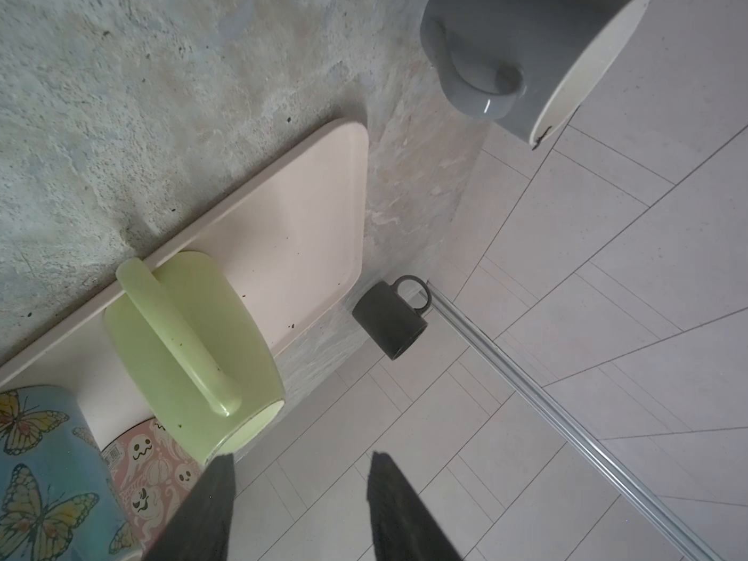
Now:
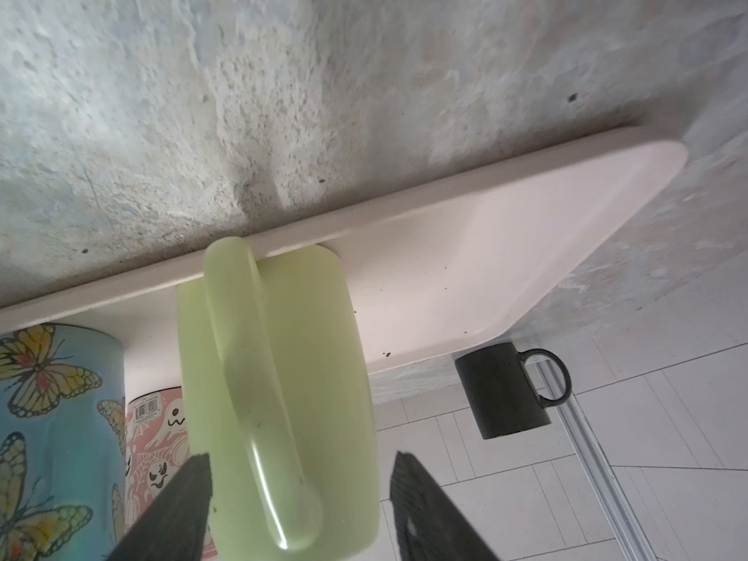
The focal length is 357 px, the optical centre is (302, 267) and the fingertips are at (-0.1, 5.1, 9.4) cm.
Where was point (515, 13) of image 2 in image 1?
[230, 97]
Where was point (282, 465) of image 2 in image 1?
[203, 361]
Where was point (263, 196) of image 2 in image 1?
[141, 232]
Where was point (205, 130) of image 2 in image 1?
[91, 204]
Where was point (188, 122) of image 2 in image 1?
[80, 204]
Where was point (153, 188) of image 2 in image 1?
[68, 251]
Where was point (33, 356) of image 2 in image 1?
[8, 414]
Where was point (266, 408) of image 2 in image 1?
[182, 334]
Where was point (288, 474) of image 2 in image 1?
[208, 365]
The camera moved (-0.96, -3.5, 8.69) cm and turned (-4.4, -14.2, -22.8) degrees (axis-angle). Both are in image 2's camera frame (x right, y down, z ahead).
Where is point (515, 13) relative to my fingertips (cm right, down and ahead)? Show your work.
Match in image 1: (230, 97)
Lens distortion: small, but non-square pixels can throw off triangulation
Estimated depth: about 9.1 cm
Right of the camera: about 5.5 cm
Down from the camera: about -6.1 cm
From the fingertips = (right, down, depth) - fingertips = (5.5, -6.1, 9.1) - (-0.1, 5.1, 9.4) = (5.6, -11.2, -0.3) cm
If I closed now, would that point be between the fingertips? no
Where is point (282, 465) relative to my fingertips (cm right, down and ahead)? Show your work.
Match in image 1: (203, 361)
Lens distortion: small
Corrected for the turn = (203, 361) rotated by (4.4, 14.2, 22.8) degrees = (271, 303)
Parallax in y = 303 - 465 = -162 px
Pixels from centre = 303 - 267 = 36 px
Depth = (focal length * move down - pixels from centre * move ahead) / parallax = (357 * (-3.5) - 36 * 8.69) / (-162) = (-1249.5 - 312.84) / (-162) = -1562.34 / (-162) = 9.6 cm
Right of the camera: about -0.5 cm
Down from the camera: about 5.0 cm
From the fingertips = (right, down, depth) - fingertips = (-0.5, 5.0, 9.6) - (-0.1, 5.1, 9.4) = (-0.4, -0.1, 0.2) cm
If I closed now, would that point be between the fingertips? yes
